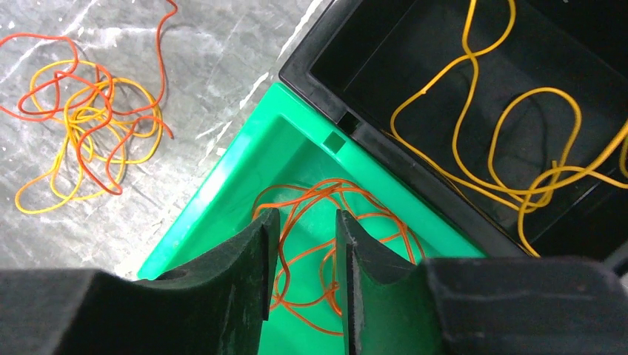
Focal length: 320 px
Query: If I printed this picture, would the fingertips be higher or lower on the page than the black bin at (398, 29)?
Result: lower
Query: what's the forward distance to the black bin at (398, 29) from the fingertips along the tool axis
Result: approximately 104 millimetres
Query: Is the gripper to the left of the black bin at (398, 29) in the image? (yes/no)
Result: yes
